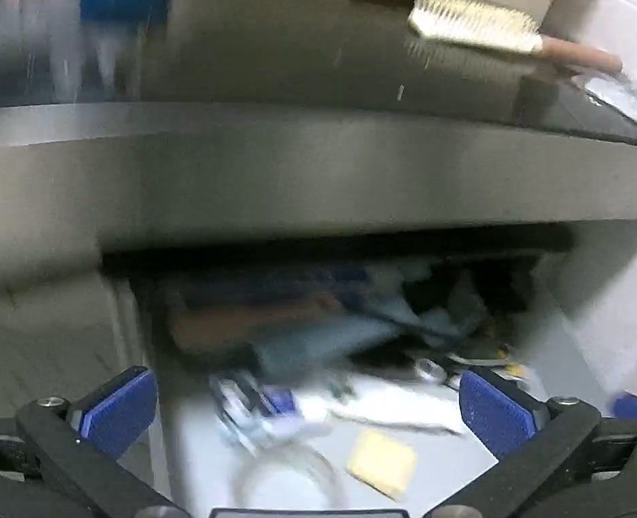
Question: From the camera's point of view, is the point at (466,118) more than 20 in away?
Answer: No.

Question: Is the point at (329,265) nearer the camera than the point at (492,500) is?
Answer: No.

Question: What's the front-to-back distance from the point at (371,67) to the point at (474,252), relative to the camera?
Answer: Something like 7.2 in.

